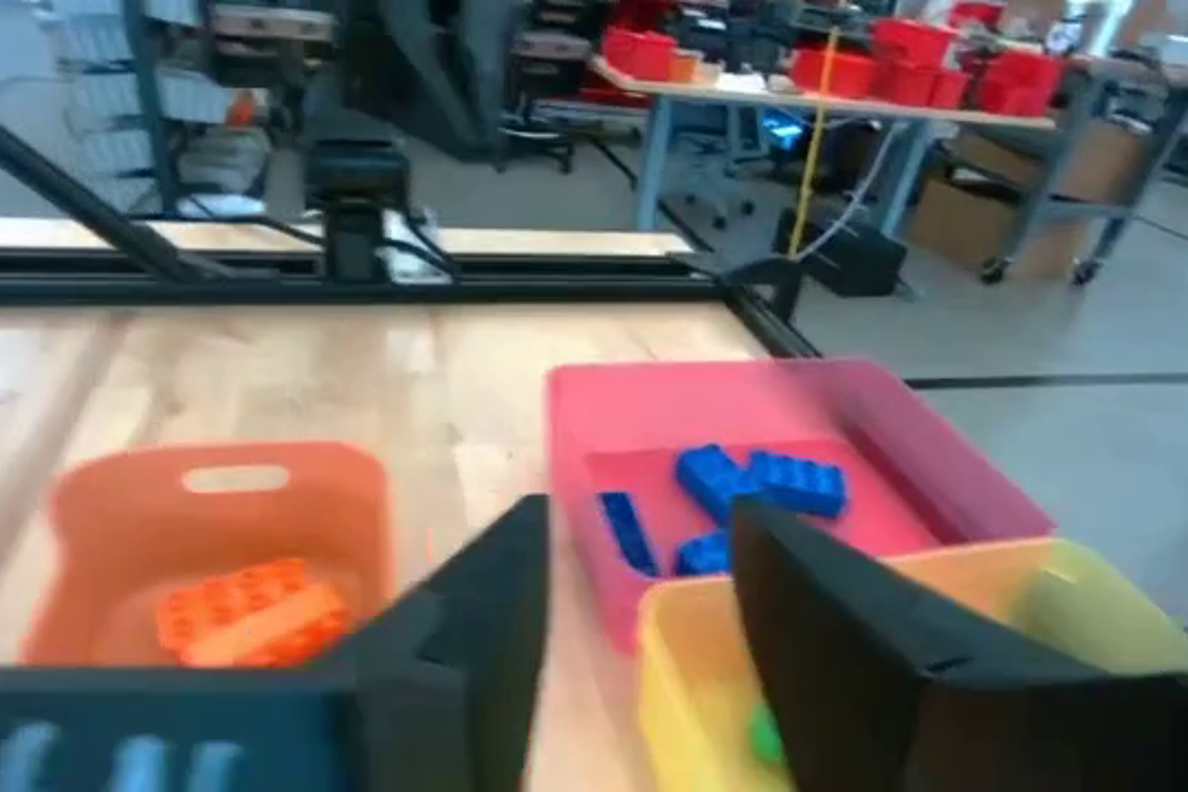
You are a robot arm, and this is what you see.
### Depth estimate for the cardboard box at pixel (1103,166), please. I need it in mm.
~3092 millimetres.

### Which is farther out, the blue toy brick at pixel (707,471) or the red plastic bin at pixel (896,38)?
The red plastic bin.

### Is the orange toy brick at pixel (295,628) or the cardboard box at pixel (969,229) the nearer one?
The orange toy brick.

